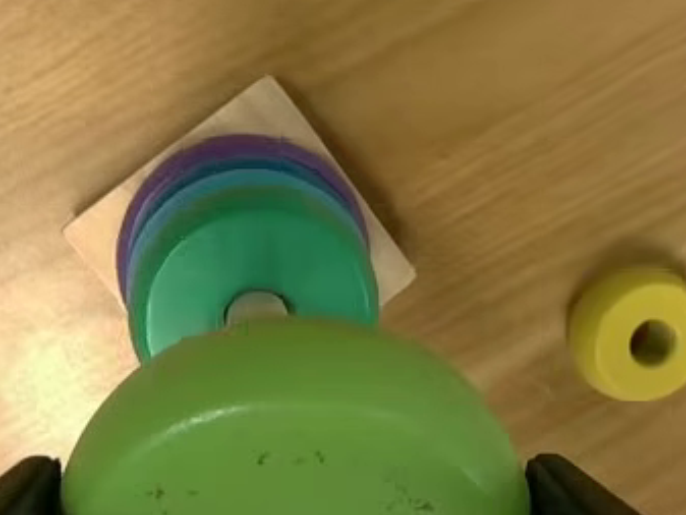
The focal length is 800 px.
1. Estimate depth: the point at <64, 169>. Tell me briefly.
Maybe 0.260 metres.
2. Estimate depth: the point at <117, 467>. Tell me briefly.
Maybe 0.076 metres.
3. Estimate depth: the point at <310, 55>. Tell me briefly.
Maybe 0.267 metres.
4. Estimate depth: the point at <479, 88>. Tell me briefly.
Maybe 0.280 metres.
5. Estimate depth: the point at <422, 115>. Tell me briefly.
Maybe 0.278 metres.
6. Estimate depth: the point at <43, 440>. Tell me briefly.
Maybe 0.278 metres.
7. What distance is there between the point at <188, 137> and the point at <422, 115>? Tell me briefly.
0.083 metres
